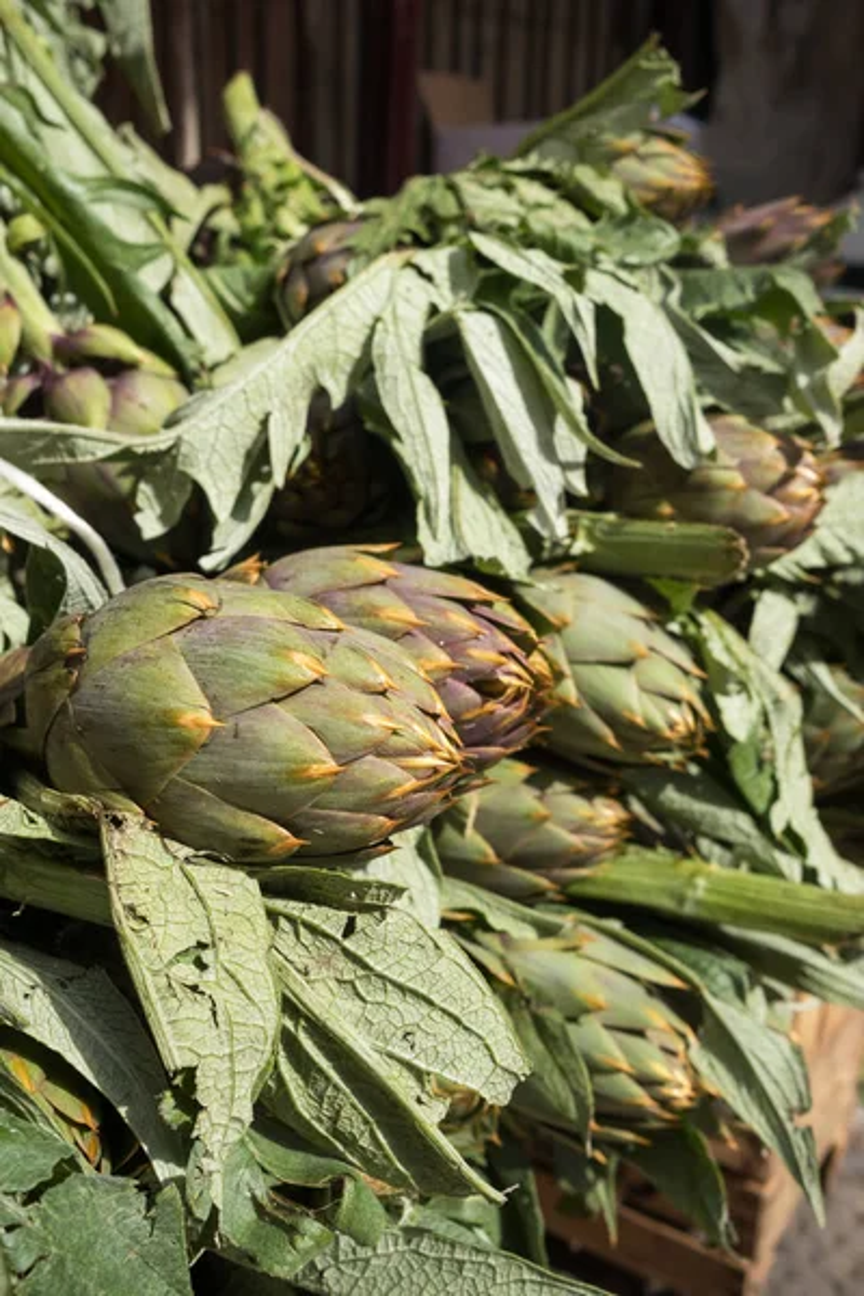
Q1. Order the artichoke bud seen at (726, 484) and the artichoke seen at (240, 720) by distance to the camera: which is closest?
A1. The artichoke

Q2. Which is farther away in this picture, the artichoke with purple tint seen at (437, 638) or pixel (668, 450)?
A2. Pixel (668, 450)

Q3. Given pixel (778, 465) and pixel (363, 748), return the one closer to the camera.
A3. Pixel (363, 748)

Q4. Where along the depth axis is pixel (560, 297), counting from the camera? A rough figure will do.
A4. 0.67 meters

